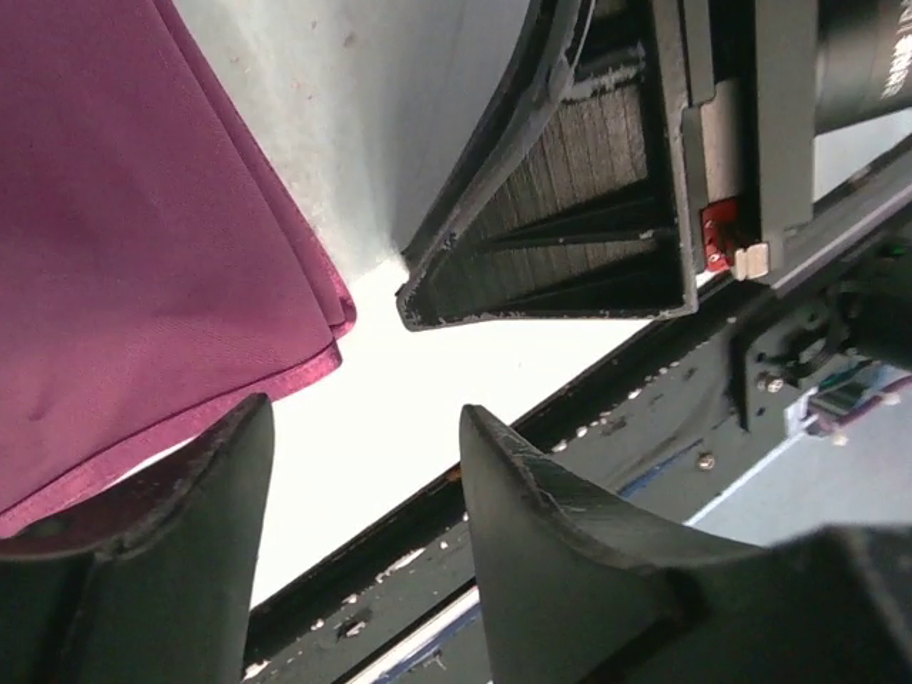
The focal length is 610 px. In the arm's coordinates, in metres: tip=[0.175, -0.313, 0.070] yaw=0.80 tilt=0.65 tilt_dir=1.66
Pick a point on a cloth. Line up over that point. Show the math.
Cloth: pixel (47, 274)
Where the gripper would land: (281, 336)
Gap right in the picture ≈ -0.064 m
Gap up in the picture ≈ 0.029 m
Picture right, in the arm's axes = (cos(yaw), sin(yaw)) = (cos(0.80), sin(0.80)) = (0.697, 0.717)
Picture up, in the arm's axes = (-sin(yaw), cos(yaw)) = (-0.717, 0.697)
Move = gap right · picture right + gap up · picture up = -0.064 · (0.697, 0.717) + 0.029 · (-0.717, 0.697) = (-0.065, -0.026) m
New position = tip + move = (0.175, -0.313) + (-0.065, -0.026) = (0.110, -0.339) m
Distance to move = √((-0.065)² + (-0.026)²) = 0.070 m
Lined up already (within 0.02 m)? 0.070 ≥ 0.02, so no
